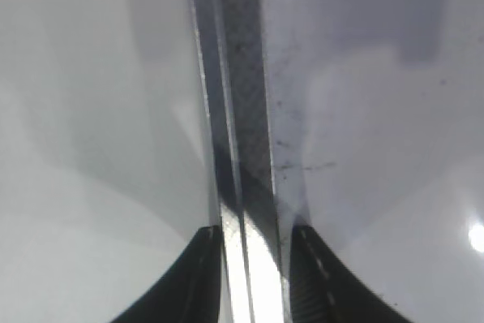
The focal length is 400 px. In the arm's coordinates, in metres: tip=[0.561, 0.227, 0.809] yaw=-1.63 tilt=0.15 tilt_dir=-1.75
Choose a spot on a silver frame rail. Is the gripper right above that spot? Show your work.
Silver frame rail: pixel (245, 214)
Spot straight below the gripper: (253, 244)
Error right in the image ≈ -0.003 m
Error up in the image ≈ 0.011 m
Image right, in the arm's axes = (cos(yaw), sin(yaw)) = (cos(-1.63), sin(-1.63)) = (-0.059, -0.998)
Image up, in the arm's axes = (-sin(yaw), cos(yaw)) = (0.998, -0.059)
Move = error right * image right + error up * image up = -0.003 * (-0.059, -0.998) + 0.011 * (0.998, -0.059) = (0.011, 0.002) m
New position = tip + move = (0.561, 0.227) + (0.011, 0.002) = (0.572, 0.229) m
Distance to move = sqrt(0.011^2 + 0.002^2) = 0.011 m
Lined up (within 0.02 m)? 0.011 < 0.02, so yes
